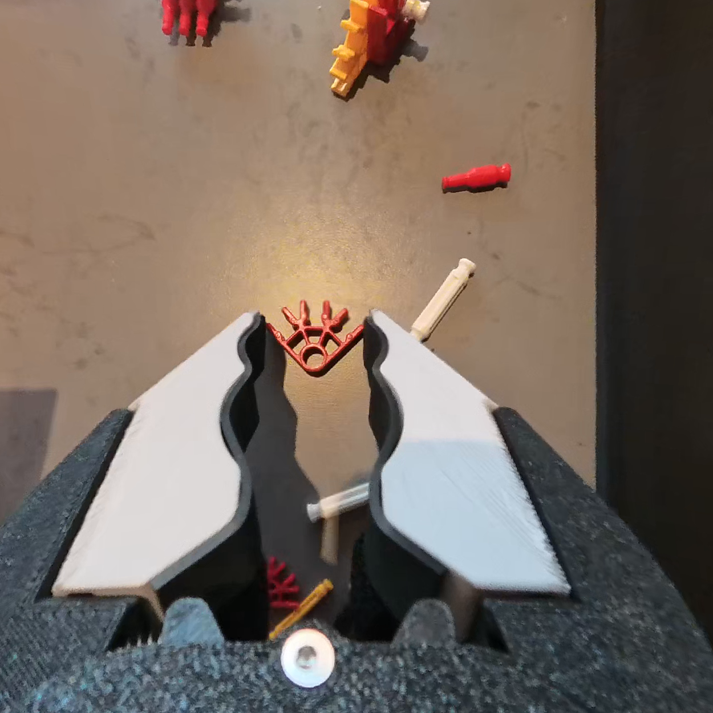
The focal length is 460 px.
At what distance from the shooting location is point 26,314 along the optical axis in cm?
15.6

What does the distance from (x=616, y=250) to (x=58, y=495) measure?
15.9 centimetres

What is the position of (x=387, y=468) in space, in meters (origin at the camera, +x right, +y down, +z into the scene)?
(0.005, 0.020, 0.081)

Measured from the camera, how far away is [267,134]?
0.537 ft

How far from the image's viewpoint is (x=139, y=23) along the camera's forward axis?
168 mm

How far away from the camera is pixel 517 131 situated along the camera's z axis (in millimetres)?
164

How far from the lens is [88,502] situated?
2.75 inches

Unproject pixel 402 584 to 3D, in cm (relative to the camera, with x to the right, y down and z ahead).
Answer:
(0.7, 3.6, 7.2)

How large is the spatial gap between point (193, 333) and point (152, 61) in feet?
0.341

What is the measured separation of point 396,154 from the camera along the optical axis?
16.3cm

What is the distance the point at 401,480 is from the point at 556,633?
0.096ft

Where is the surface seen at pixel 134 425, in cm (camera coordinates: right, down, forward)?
(-4.4, 1.4, 8.6)

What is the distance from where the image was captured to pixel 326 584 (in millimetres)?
144

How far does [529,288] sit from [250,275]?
9.4 cm

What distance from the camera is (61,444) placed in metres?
0.151

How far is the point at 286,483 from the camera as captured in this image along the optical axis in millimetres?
150
